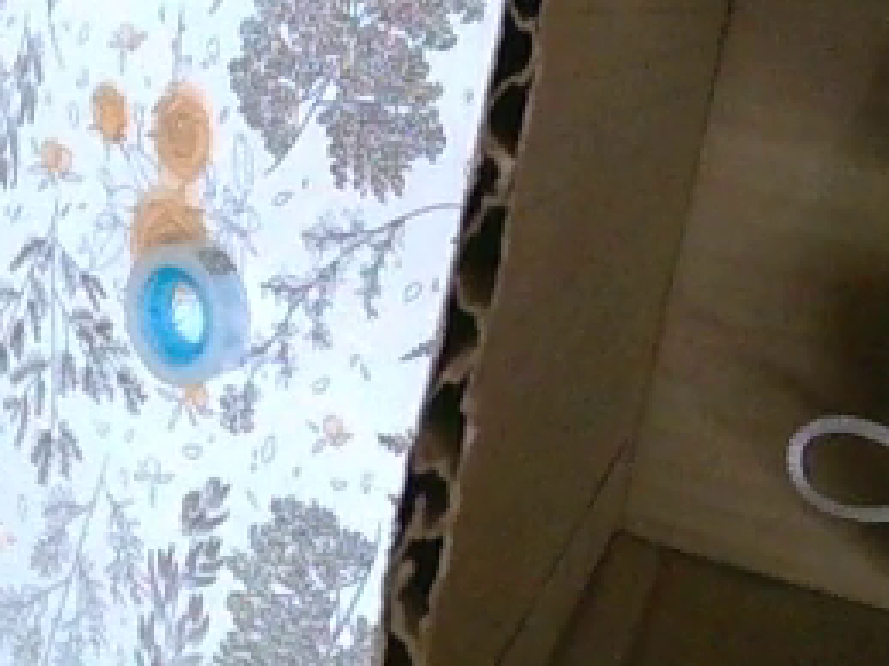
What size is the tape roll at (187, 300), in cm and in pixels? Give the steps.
Physical size ≈ 4.9 cm
Opposite edges: (175, 245), (199, 384)
Size in the image = √((199 − 175)² + (384 − 245)²) = 141 px
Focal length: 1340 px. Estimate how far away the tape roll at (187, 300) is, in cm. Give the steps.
Depth = focal length × physical size / size in the image = 1340 × 4.9 / 141 = 46.6 cm
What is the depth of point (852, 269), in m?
0.238
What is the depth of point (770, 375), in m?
0.250
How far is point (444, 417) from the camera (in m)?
0.073
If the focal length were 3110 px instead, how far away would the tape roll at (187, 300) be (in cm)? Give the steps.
Depth = focal length × physical size / size in the image = 3110 × 4.9 / 141 = 108.1 cm
